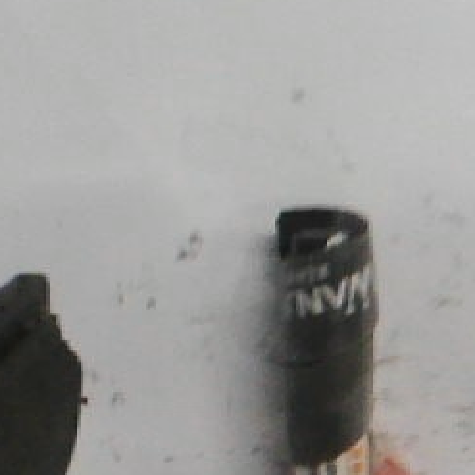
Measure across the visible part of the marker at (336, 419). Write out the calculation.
Physical size ≈ 1.7 cm
Edges: (287, 421), (370, 419)
Apparent size = √((370 - 287)² + (421 - 419)²) = 83 px
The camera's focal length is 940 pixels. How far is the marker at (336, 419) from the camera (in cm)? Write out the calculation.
Depth = focal length × physical size / apparent size = 940 × 1.7 / 83 = 19.3 cm
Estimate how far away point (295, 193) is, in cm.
20.9
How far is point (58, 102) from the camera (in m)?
0.210
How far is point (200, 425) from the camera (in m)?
0.221
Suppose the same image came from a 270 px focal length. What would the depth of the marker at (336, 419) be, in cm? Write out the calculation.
Depth = focal length × physical size / apparent size = 270 × 1.7 / 83 = 5.5 cm
